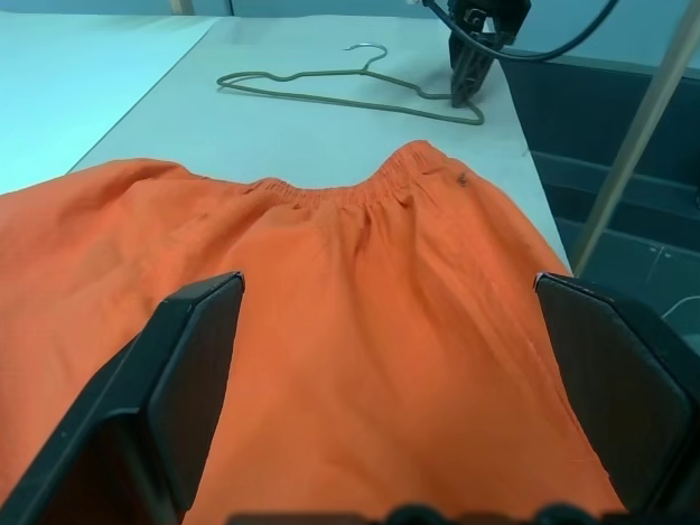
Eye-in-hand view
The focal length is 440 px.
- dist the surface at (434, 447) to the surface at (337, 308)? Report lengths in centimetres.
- ~7.0 cm
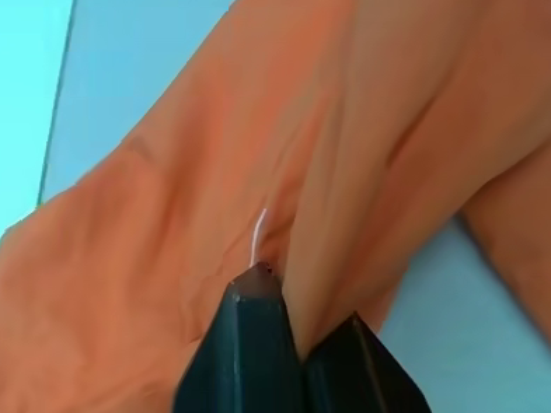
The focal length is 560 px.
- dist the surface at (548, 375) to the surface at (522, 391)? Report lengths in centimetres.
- ~0.9 cm
